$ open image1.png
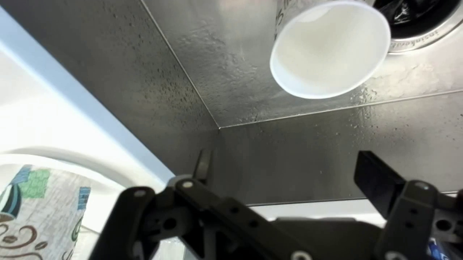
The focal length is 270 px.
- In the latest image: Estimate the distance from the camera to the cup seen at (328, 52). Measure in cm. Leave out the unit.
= 25
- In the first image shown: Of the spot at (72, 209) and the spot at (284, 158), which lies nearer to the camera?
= spot at (72, 209)
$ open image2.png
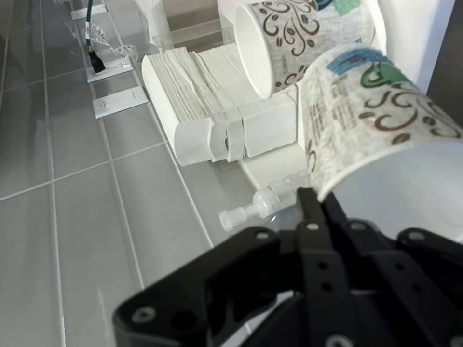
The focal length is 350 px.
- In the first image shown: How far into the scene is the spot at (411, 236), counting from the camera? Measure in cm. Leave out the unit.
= 8
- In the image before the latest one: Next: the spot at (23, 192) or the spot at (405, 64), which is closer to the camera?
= spot at (23, 192)
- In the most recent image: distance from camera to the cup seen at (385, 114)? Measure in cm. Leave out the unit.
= 15
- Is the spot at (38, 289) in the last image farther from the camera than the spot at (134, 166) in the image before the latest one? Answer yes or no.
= yes
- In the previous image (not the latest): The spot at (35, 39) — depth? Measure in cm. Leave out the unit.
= 17
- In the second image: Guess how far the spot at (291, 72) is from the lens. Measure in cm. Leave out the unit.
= 31
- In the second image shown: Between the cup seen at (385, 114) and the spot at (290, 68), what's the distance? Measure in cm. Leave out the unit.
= 17
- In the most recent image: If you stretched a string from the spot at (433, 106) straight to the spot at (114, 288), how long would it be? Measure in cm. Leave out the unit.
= 43
